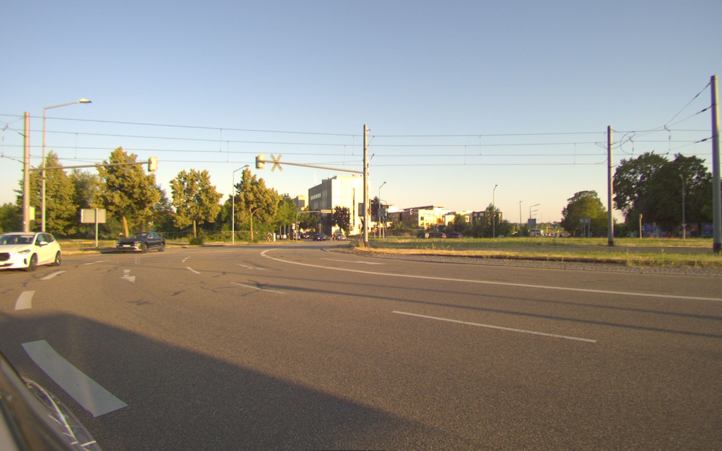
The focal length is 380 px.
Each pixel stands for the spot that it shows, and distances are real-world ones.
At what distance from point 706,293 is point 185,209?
45434mm

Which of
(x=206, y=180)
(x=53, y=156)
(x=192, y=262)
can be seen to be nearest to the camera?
(x=192, y=262)

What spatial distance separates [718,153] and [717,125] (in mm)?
1361

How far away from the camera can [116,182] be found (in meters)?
34.1

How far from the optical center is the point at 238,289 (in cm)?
990

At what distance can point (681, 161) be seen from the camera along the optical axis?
6795 cm

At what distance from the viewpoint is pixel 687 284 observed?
9361 mm

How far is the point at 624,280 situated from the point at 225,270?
1293 centimetres

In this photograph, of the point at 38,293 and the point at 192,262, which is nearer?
the point at 38,293

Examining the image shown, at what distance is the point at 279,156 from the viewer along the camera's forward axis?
85.2 feet

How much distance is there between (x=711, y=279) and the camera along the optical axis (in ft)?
33.8

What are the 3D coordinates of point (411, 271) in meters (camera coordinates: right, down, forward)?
(1.98, 1.60, 13.09)

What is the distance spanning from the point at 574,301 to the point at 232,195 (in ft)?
155

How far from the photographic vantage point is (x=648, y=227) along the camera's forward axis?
72.9 m

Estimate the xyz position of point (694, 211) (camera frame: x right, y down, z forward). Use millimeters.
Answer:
(61885, -2247, 68399)

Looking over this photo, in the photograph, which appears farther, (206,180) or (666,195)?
(666,195)

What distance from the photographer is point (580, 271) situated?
1208cm

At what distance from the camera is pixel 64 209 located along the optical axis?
36.6 metres

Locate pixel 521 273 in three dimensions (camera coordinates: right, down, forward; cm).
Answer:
(523, 152, 1184)

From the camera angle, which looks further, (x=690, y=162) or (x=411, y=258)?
(x=690, y=162)

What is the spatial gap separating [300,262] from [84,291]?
908 centimetres

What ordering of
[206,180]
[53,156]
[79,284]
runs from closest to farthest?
1. [79,284]
2. [53,156]
3. [206,180]

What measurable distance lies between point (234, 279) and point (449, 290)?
683 centimetres
